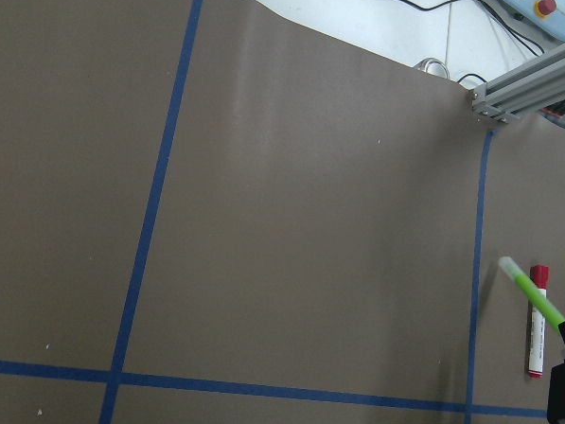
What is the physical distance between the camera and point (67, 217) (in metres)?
0.39

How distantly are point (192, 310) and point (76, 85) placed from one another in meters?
0.24

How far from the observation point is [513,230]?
0.58 metres

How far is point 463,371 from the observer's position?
52.2 cm

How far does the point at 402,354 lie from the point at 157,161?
0.34 metres

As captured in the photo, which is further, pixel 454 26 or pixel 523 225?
pixel 454 26

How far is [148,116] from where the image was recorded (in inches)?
16.97

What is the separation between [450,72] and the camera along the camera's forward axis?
719 millimetres

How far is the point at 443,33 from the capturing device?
724mm

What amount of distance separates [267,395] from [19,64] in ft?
1.27

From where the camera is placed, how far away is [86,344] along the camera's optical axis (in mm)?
385

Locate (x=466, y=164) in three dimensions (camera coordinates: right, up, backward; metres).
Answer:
(0.237, 0.062, -0.567)

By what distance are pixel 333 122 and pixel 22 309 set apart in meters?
0.36

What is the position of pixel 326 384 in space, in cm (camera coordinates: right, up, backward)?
(4.6, -18.1, -45.8)

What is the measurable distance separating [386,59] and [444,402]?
0.42 meters

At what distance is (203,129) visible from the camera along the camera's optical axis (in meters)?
0.45

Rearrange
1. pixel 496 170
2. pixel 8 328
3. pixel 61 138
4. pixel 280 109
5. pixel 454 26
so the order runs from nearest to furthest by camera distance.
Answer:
pixel 8 328
pixel 61 138
pixel 280 109
pixel 496 170
pixel 454 26

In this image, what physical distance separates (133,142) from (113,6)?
13.8 cm

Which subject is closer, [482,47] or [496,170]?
[496,170]

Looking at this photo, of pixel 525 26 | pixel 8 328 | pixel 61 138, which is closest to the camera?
pixel 8 328

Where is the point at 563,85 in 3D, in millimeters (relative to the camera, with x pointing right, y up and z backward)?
(316, 142, -491)

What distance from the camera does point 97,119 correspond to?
16.30 inches

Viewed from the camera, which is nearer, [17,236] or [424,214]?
[17,236]
